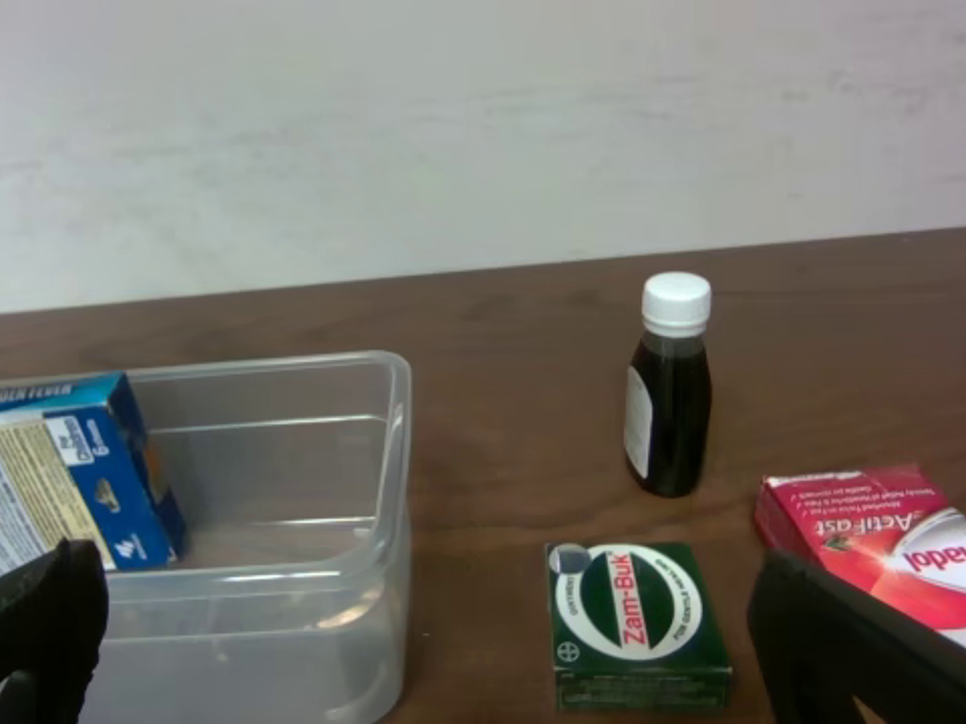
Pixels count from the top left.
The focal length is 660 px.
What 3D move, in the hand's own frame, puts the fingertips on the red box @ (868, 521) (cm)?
right: 18.1 cm, down: 10.1 cm, forward: 14.5 cm

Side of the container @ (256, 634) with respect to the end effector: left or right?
left

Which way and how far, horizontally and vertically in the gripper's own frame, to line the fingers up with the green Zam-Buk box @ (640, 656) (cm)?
right: 7.8 cm, down: 12.6 cm

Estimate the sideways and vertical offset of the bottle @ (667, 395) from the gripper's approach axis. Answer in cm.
right: 11.3 cm, down: 7.3 cm

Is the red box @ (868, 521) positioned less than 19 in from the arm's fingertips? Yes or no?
yes

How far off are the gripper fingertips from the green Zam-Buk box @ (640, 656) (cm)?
approximately 17.9 cm

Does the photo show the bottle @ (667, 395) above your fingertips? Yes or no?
yes

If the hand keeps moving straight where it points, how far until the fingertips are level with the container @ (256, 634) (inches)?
approximately 3.0 in

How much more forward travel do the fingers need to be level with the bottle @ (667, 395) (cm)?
approximately 20.3 cm

